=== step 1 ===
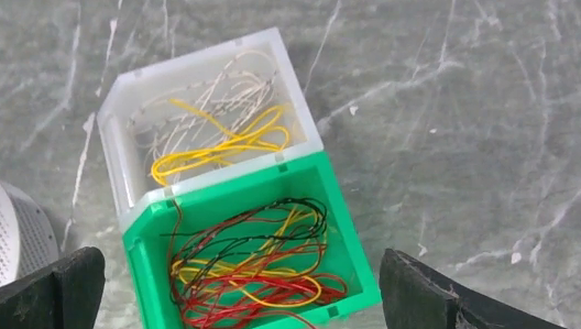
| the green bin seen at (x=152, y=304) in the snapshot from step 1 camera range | 36.3 cm |
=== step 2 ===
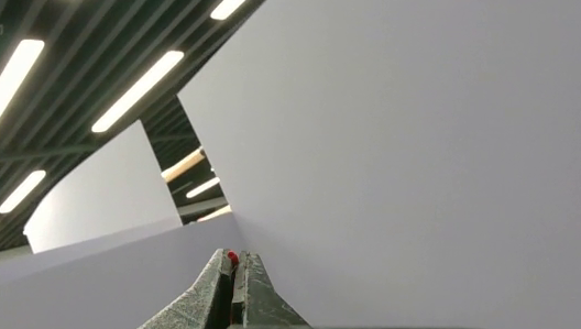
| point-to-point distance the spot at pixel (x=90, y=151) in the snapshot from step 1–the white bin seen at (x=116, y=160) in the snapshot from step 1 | 6.1 cm |
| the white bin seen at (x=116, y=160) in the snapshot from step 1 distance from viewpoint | 41.8 cm |
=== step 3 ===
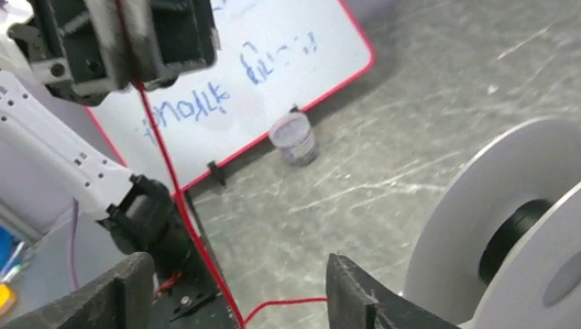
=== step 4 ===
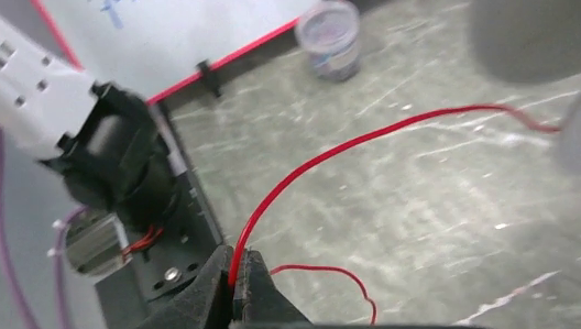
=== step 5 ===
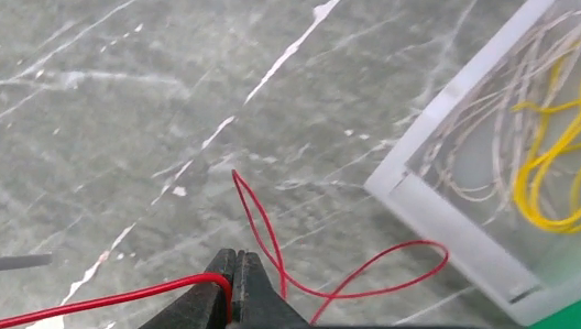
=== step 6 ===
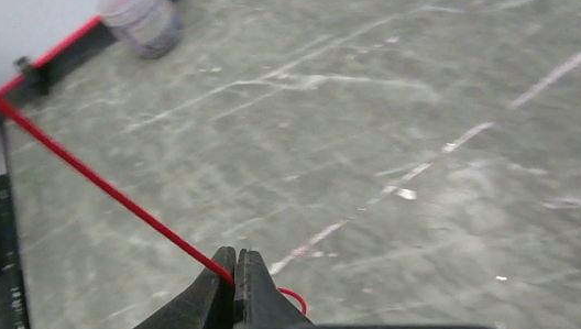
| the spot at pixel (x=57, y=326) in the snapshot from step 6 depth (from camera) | 30.5 cm |
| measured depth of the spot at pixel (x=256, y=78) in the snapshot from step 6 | 37.8 cm |
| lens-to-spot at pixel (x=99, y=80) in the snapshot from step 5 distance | 34.8 cm |
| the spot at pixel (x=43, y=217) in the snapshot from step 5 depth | 32.6 cm |
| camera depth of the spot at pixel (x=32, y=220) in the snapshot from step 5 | 32.6 cm |
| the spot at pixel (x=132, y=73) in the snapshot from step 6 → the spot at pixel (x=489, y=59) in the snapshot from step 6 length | 30.5 cm |
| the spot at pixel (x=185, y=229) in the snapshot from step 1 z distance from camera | 39.1 cm |
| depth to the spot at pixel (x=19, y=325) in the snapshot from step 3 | 8.1 cm |
